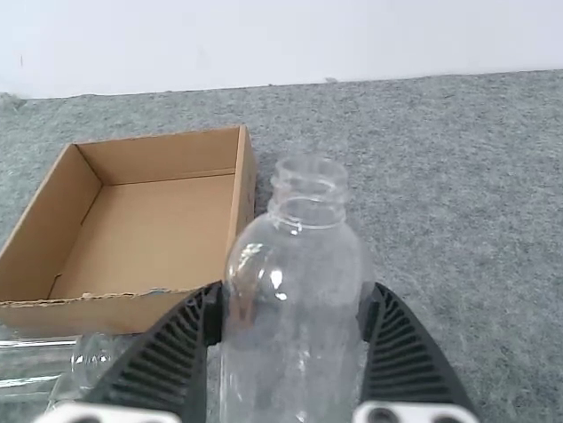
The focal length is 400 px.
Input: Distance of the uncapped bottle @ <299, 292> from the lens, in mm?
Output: 118 millimeters
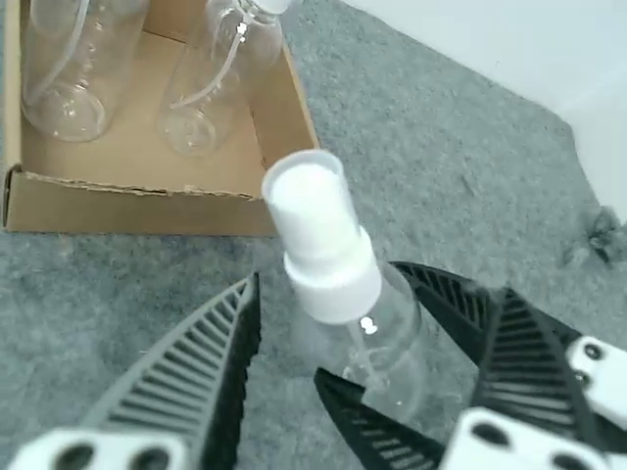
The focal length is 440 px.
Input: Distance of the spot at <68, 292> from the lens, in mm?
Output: 193 millimeters
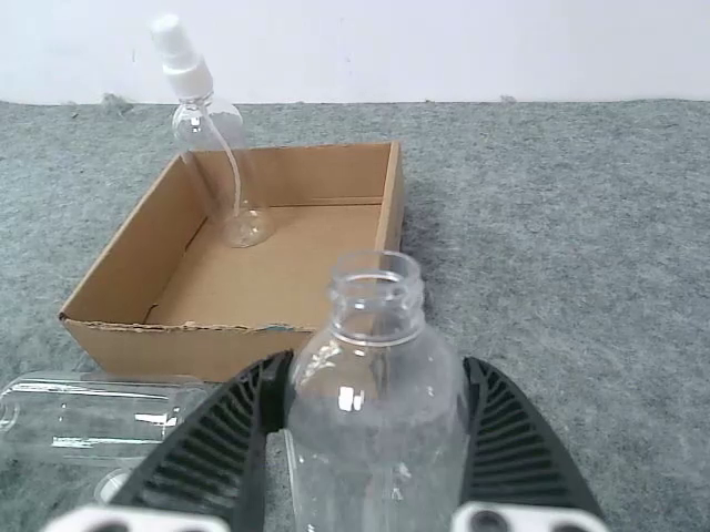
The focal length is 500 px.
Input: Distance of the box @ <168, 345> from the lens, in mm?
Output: 239 millimeters
